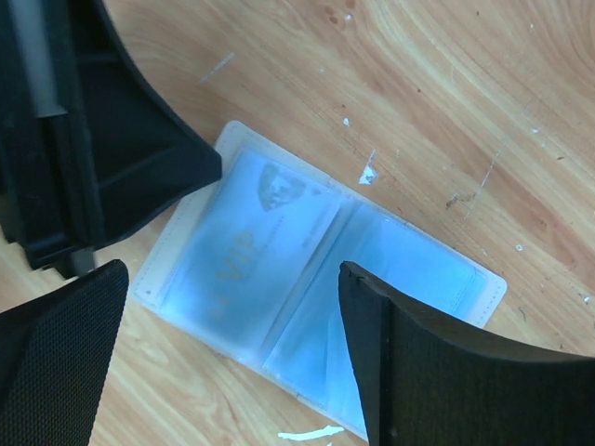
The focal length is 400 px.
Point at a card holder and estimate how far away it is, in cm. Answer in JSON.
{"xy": [482, 282], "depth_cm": 19.4}
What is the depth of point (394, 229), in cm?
19.8
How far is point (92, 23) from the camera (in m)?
0.117
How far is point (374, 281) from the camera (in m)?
0.122
